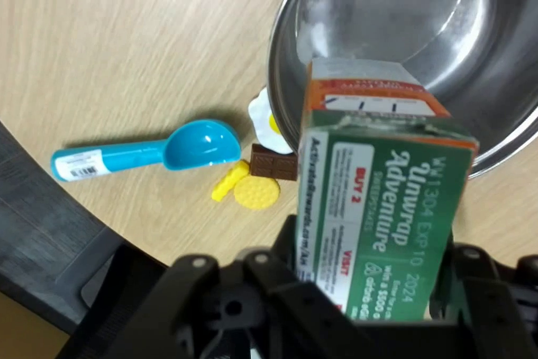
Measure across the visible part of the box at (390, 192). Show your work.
Real size ≈ 4.8 cm
Opposite edges: (299, 184), (459, 199)
Size in the image = √((459 − 299)² + (199 − 184)²) = 161 px
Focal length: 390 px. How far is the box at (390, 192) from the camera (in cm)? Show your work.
Depth = focal length × real size ÷ size in the image = 390 × 4.8 ÷ 161 = 11.6 cm
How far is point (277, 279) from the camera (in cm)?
11.1
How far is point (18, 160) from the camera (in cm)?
131.8
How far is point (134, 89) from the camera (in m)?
0.336
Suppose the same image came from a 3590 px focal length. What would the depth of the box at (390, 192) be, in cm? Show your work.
Depth = focal length × real size ÷ size in the image = 3590 × 4.8 ÷ 161 = 107.0 cm
